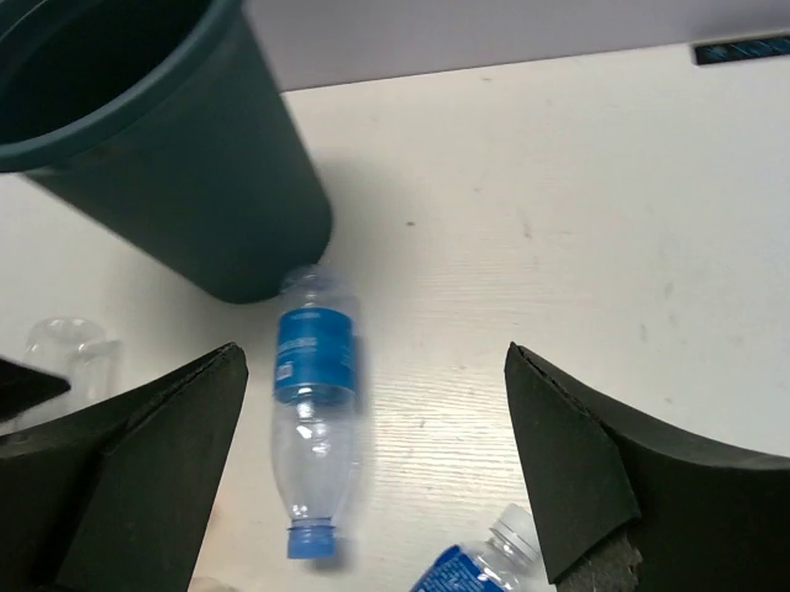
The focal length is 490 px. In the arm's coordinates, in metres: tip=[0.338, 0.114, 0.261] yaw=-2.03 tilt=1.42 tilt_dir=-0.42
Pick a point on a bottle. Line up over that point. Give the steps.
Bottle: pixel (314, 426)
Spot straight below the gripper: (474, 489)
Gap right in the picture: about -0.110 m
Gap up in the picture: about 0.042 m
Picture right, in the arm's axes = (cos(yaw), sin(yaw)) = (cos(-2.03), sin(-2.03)) = (-0.443, -0.896)
Picture up, in the arm's axes = (-sin(yaw), cos(yaw)) = (0.896, -0.443)
Move = gap right * picture right + gap up * picture up = -0.110 * (-0.443, -0.896) + 0.042 * (0.896, -0.443) = (0.086, 0.080) m
New position = tip + move = (0.338, 0.114) + (0.086, 0.080) = (0.424, 0.194) m
Length of the move = sqrt(0.086^2 + 0.080^2) = 0.117 m
Already lined up (within 0.02 m)? 0.117 >= 0.02, so no
